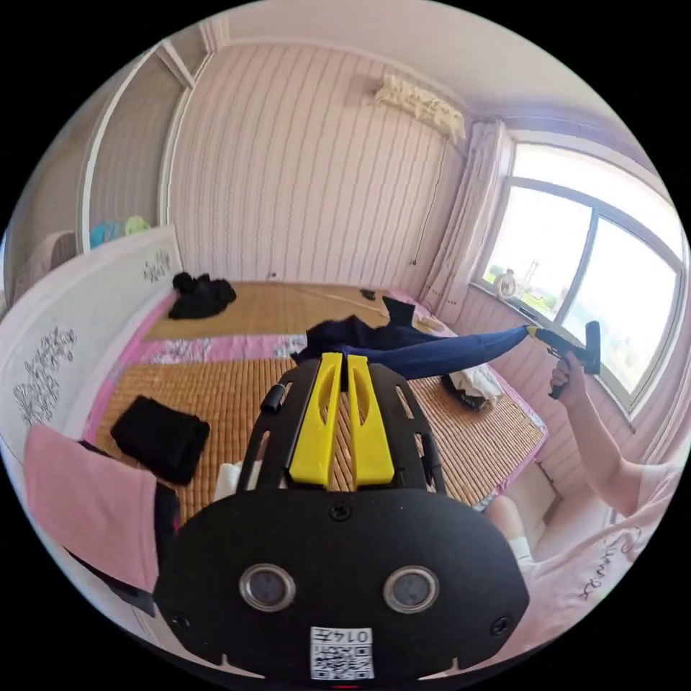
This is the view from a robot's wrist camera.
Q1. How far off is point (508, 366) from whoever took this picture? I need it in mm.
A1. 1615 millimetres

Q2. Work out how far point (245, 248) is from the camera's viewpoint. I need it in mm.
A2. 1612 millimetres

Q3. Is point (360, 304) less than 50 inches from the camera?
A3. nope

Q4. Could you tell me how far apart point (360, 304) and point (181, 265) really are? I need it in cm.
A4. 177.4 centimetres

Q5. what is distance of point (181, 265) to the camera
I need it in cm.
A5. 144.2 centimetres

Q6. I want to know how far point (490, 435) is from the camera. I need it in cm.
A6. 80.9 centimetres

